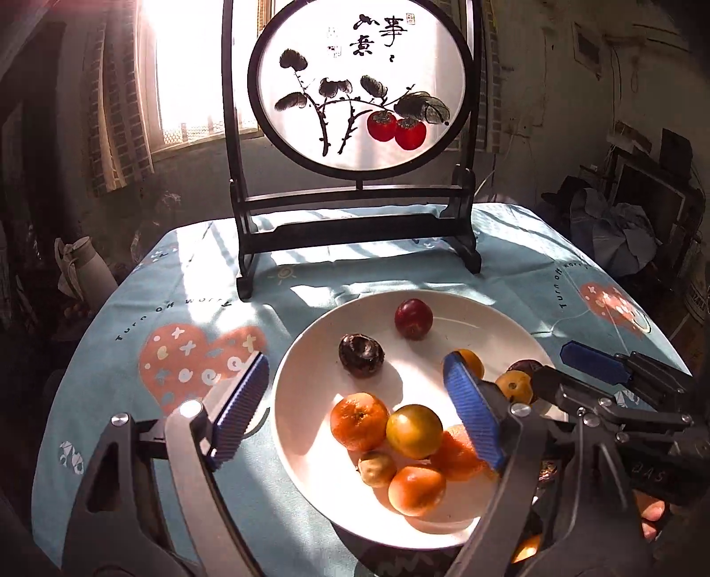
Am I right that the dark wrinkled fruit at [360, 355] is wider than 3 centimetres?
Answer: Yes
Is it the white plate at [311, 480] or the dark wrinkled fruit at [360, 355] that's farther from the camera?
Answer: dark wrinkled fruit
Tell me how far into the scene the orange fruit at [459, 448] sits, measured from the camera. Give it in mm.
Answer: 151
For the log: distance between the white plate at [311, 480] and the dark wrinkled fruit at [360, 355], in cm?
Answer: 11.9
